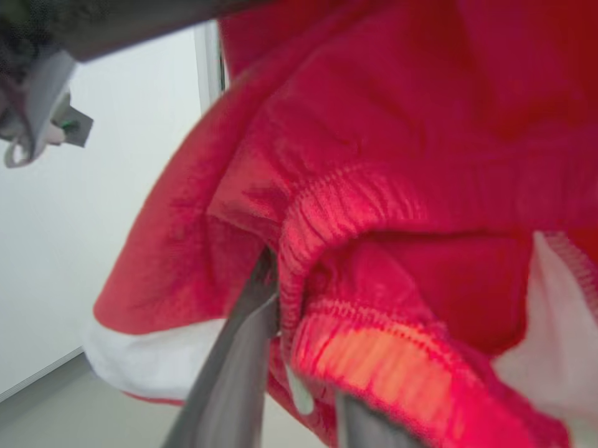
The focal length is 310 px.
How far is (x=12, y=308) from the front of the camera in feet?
1.574

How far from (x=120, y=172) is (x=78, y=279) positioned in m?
0.216

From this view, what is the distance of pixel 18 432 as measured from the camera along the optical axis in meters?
0.498

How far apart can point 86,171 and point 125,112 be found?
128mm

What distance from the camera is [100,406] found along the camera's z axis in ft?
1.908

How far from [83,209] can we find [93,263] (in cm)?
11.0

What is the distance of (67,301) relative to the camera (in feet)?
1.804

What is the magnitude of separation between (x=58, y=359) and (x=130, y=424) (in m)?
0.185

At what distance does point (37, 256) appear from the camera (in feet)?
1.617

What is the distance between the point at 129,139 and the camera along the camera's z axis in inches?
22.26

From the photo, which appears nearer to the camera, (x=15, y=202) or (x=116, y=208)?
(x=15, y=202)

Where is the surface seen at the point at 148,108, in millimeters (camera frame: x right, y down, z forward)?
(-290, -223, 575)

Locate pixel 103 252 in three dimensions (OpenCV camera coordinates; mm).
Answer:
(-381, 57, 581)

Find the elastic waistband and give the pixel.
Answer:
(326, 236)

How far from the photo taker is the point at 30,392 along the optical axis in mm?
576

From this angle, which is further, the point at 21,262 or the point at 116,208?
the point at 116,208

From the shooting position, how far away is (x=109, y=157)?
54.7cm
